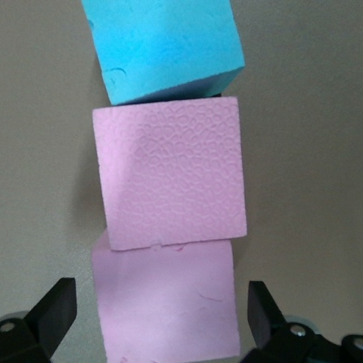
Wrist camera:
(1) What's the length of the vector from the pink block near <163, 305> to the surface at <103, 213>? (Unit: inches) Reply in plain English.
Solution: Measured point to point, the pink block near <163, 305> and the surface at <103, 213> are 3.0 inches apart.
(2) What depth would a depth sensor at the camera report for the pink block near <163, 305>? (Unit: inches) Reply in plain English.
Solution: The pink block near <163, 305> has a depth from the camera of 5.2 inches.
(3) the depth at the surface at <103, 213>? (Unit: inches) Reply in plain English.
Solution: From the viewpoint of this photo, the surface at <103, 213> is 7.3 inches away.
